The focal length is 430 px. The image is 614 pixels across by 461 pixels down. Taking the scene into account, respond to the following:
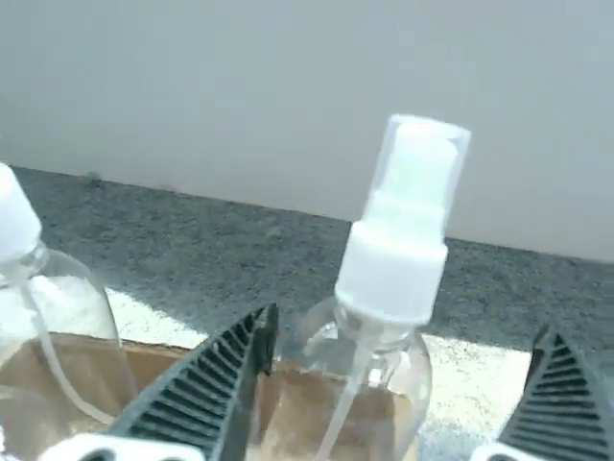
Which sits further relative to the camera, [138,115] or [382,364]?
[138,115]

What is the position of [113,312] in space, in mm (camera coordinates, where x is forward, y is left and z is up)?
(235, 111, -44)

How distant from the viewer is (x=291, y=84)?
0.913 feet

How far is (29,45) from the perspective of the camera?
0.298m

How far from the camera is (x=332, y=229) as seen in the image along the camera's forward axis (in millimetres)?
313

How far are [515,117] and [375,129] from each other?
84mm

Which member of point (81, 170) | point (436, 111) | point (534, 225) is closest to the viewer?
point (436, 111)

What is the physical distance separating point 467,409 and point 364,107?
7.22 inches

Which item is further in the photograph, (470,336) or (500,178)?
(500,178)

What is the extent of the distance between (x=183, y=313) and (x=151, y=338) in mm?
22

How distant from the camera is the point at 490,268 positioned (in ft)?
0.949

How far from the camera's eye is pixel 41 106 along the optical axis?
32.2 cm

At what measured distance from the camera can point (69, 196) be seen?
32.4 cm

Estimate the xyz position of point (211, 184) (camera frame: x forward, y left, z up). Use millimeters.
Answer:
(332, 82, 36)

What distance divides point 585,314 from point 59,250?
1.069 feet

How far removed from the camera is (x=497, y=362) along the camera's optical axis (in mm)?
225

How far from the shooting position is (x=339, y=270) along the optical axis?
0.909 feet
